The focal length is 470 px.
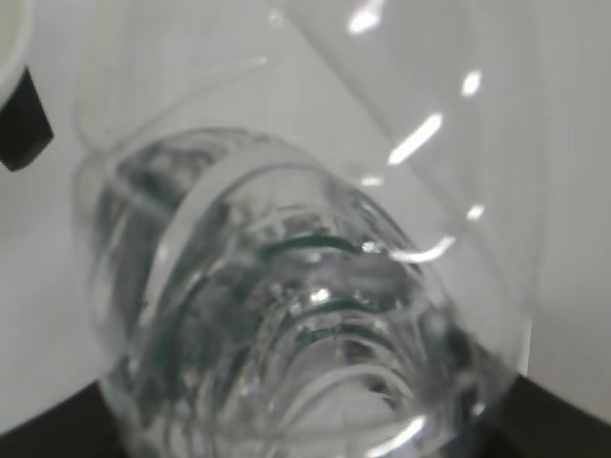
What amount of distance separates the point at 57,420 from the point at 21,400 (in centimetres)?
18.9

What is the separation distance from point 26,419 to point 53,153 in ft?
0.486

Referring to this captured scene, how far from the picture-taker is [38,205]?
0.263m

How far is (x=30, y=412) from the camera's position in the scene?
0.720ft

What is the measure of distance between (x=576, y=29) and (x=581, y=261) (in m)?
0.246

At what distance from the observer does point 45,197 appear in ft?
0.877

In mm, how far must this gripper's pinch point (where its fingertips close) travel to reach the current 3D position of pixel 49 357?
176

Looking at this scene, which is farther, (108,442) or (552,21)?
(552,21)

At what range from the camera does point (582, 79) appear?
1.382ft

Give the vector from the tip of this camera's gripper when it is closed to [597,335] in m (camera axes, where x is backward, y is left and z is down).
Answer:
(-0.415, -0.330, 0.115)

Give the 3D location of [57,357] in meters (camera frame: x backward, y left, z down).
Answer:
(-0.236, 0.125, 0.073)

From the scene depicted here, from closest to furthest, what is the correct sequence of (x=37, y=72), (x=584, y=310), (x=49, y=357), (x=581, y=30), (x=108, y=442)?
(x=108, y=442) < (x=49, y=357) < (x=37, y=72) < (x=581, y=30) < (x=584, y=310)

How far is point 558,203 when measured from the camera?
49.1 centimetres

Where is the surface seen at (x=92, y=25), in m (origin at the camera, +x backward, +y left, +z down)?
(-0.344, 0.157, -0.136)

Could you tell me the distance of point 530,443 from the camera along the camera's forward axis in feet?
0.198

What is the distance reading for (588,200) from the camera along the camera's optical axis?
0.475 metres

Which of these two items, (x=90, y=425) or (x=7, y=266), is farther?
(x=7, y=266)

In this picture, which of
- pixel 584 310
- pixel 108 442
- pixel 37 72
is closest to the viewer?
pixel 108 442

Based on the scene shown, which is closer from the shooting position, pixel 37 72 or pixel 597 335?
pixel 37 72

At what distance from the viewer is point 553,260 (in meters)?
0.528

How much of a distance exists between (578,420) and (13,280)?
255 millimetres

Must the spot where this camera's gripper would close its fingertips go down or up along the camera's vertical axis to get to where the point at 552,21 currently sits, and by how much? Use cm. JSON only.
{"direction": "up", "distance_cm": 19.0}

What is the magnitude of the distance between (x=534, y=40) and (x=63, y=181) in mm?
395

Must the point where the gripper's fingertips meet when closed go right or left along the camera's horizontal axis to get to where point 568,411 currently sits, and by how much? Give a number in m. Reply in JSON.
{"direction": "right", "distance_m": 0.040}

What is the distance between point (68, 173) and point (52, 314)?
8.7 centimetres

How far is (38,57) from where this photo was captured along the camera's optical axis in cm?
30.5

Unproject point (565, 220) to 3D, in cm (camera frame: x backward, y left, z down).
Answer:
(-49.7, -27.2, 0.9)
